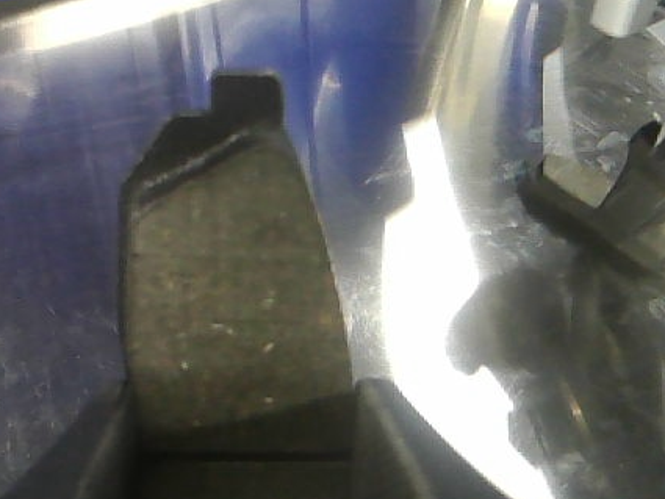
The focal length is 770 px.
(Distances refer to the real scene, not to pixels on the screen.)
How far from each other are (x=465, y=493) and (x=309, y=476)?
0.107ft

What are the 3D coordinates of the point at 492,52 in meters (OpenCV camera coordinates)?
(0.121, -0.152, 0.610)

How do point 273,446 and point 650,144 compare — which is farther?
point 650,144

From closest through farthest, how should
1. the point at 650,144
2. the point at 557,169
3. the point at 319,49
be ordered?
the point at 650,144 < the point at 557,169 < the point at 319,49

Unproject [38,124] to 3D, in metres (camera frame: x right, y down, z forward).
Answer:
(-0.187, -0.080, 0.475)

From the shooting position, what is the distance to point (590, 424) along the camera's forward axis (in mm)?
401

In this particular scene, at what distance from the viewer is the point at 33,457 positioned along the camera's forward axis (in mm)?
335

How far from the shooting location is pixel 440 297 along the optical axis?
43.7 centimetres

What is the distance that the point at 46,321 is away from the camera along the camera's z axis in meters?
0.381

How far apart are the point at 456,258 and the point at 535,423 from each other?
0.106m

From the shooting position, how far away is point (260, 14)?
1.955 ft

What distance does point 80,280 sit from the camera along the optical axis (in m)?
0.401

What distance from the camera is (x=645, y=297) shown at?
0.462m

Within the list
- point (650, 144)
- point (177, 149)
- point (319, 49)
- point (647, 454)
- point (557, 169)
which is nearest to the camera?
point (177, 149)

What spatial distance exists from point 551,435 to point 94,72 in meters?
0.364

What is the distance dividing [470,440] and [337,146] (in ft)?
0.700

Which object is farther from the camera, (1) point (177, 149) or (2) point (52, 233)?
(2) point (52, 233)

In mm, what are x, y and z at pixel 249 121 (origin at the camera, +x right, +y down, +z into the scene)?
(-12, -19, 111)

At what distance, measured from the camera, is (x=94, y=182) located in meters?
0.450

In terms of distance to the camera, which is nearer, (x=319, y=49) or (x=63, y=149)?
(x=63, y=149)

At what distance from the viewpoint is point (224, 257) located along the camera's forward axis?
11.1 cm

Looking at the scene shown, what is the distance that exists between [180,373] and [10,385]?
0.928 ft

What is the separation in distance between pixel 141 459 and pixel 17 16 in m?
0.518
